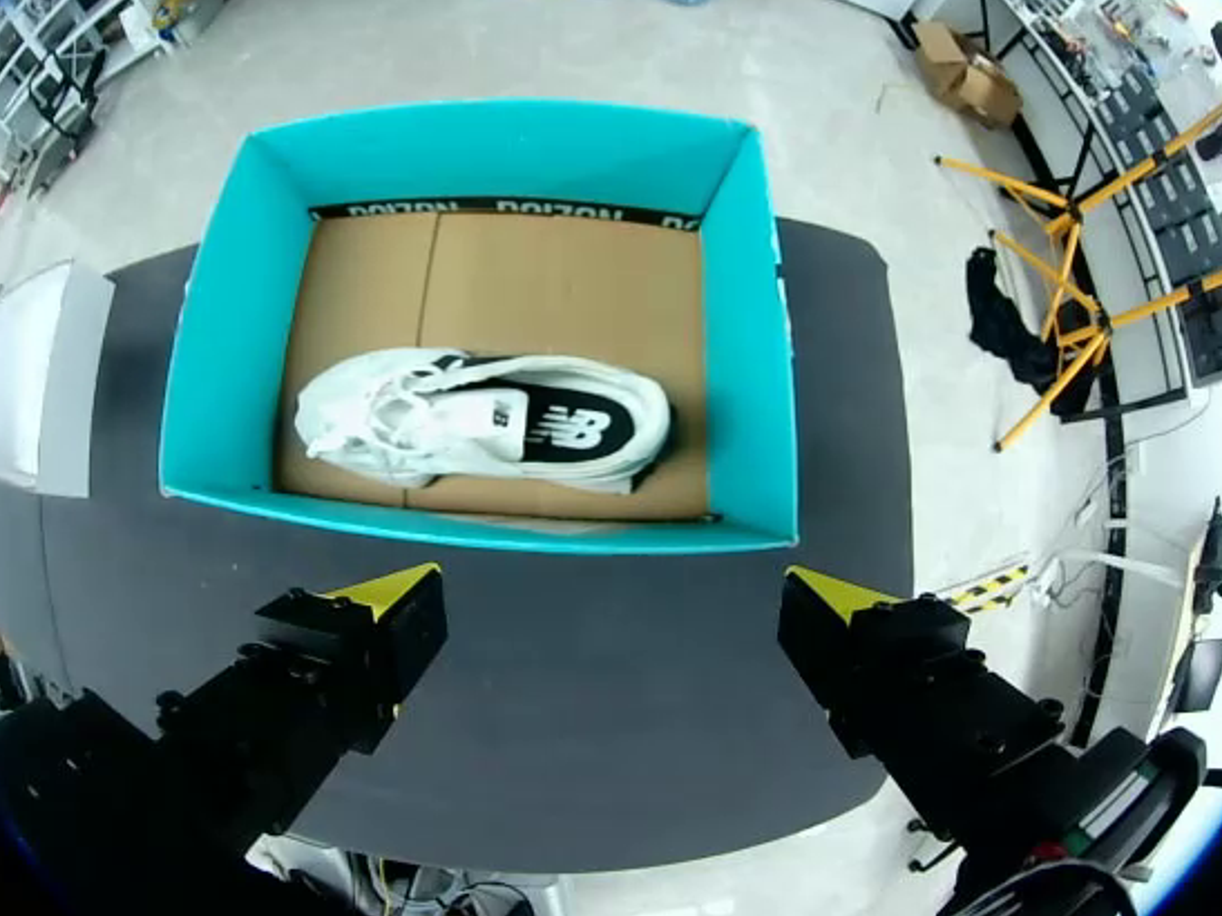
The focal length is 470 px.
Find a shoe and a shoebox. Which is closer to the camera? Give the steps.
Shoe: at (405, 416), depth: about 29.7 cm
Shoebox: at (604, 233), depth: about 41.8 cm
Depths: 29.7 < 41.8
Closer: shoe
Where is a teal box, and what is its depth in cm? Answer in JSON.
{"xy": [689, 170], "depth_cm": 34.4}
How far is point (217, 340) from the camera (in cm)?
25.7
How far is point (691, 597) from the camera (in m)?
0.380
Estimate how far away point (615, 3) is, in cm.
147.0
